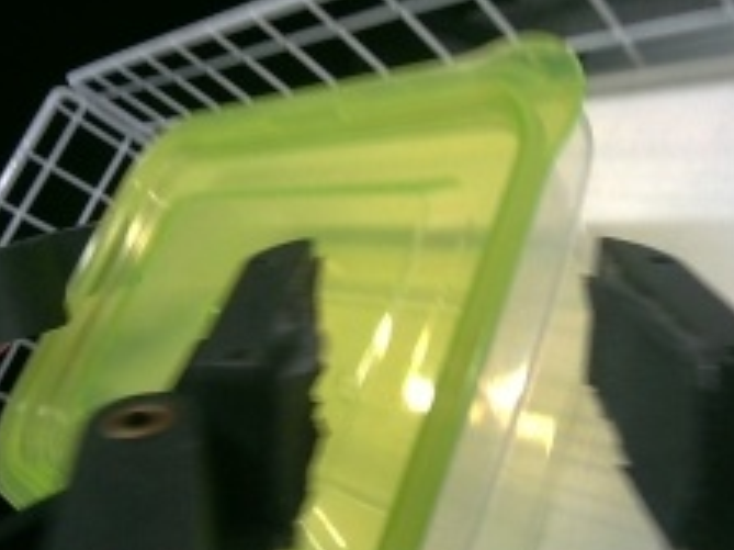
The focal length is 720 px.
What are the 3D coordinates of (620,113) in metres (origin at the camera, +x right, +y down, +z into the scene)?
(0.061, -0.038, 0.167)

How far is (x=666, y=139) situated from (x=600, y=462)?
0.072 meters

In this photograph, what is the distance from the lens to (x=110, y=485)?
0.062m

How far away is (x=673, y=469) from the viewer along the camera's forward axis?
0.242 feet

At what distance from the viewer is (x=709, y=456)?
0.069m

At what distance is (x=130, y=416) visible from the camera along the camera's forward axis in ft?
0.240

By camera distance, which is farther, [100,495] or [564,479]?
[564,479]

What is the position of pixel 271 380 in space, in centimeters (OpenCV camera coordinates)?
(-1.0, 1.1, 7.6)

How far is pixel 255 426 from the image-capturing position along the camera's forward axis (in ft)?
0.251

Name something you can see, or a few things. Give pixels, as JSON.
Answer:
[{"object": "container", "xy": [373, 222]}]

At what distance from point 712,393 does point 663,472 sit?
0.014 meters

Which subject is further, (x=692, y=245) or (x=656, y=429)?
(x=692, y=245)

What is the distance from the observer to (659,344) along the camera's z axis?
2.95 inches

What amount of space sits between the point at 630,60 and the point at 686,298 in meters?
0.110

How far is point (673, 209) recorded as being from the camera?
5.82 inches

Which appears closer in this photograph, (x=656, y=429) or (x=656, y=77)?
(x=656, y=429)

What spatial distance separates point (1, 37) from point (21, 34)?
2.7cm

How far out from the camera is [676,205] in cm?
14.8
